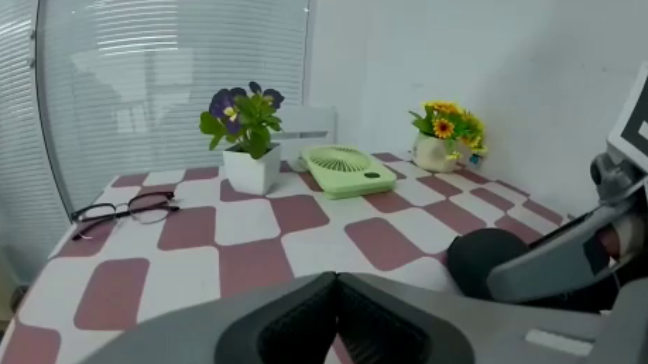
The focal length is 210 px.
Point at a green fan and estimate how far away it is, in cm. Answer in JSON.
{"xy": [343, 172], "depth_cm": 33.4}
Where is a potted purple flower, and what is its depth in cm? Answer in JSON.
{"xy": [240, 117], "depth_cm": 24.8}
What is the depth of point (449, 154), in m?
0.421
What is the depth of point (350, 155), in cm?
40.1
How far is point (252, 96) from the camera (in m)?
0.277
